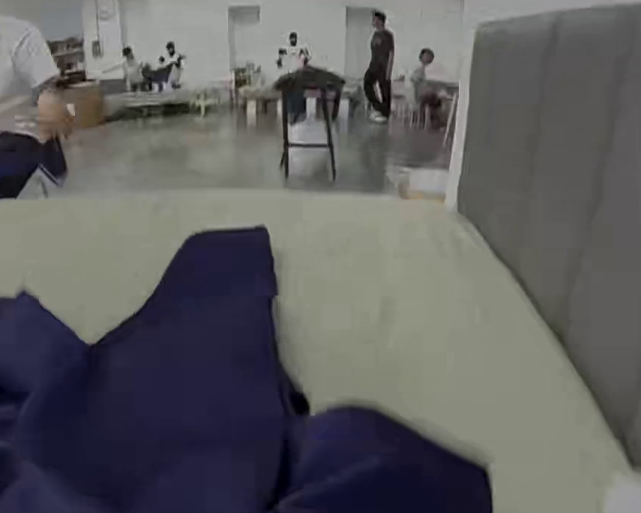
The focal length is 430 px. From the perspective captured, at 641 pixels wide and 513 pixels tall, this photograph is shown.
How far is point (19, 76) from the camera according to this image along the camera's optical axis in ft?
3.596

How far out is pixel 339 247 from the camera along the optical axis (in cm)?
61.8

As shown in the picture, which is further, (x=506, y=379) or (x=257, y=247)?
(x=257, y=247)

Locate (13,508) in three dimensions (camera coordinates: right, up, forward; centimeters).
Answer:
(-15.6, -12.3, 15.1)

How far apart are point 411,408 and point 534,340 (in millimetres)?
202

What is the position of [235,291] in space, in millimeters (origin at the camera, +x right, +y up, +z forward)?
(-87, -35, 432)

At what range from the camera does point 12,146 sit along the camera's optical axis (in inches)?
44.13

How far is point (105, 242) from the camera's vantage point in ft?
1.991

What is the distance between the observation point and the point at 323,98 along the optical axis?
2.812 metres

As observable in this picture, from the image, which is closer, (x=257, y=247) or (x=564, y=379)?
(x=564, y=379)

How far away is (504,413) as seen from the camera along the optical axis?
1.090 feet

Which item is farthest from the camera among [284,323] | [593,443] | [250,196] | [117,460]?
[250,196]

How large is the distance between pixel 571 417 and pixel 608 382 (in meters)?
0.052

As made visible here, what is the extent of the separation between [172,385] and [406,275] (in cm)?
35.3

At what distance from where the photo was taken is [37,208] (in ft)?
2.616

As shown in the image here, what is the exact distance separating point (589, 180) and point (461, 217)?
1.368ft

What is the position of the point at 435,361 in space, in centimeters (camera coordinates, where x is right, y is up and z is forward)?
(11.1, -9.6, 39.2)

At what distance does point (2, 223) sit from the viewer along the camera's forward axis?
719mm

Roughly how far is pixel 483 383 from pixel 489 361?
1.56 inches

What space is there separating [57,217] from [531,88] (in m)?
0.834

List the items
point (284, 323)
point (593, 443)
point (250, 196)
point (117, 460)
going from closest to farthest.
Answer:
point (117, 460), point (593, 443), point (284, 323), point (250, 196)

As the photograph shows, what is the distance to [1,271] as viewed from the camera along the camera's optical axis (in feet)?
1.676
